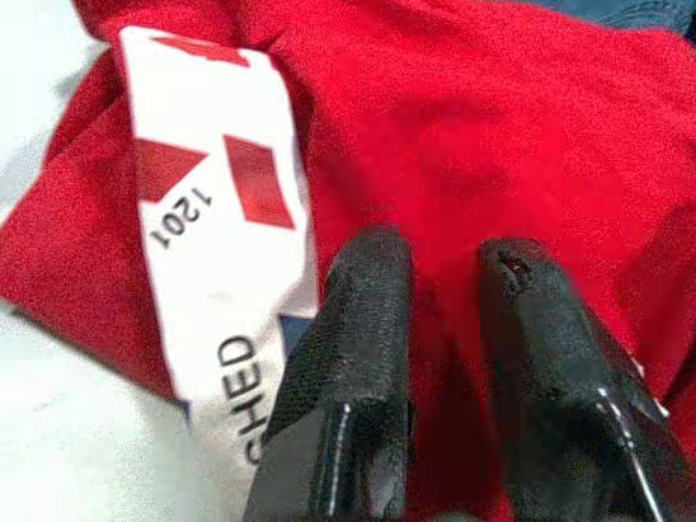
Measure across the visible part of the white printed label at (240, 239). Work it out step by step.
Actual size ~ 3.5 cm
Opposite edges: (144, 252), (310, 231)
Size in the image = sqrt((310 - 144)**2 + (252 - 231)**2) = 167 px
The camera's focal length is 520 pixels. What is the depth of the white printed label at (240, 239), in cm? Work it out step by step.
Distance from the camera = focal length * actual size / size in the image = 520 * 3.5 / 167 = 10.9 cm
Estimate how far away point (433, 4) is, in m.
0.176
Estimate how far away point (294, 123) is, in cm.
12.7
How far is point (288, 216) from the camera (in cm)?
11.7
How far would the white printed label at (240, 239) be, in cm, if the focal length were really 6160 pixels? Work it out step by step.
Distance from the camera = focal length * actual size / size in the image = 6160 * 3.5 / 167 = 129.1 cm
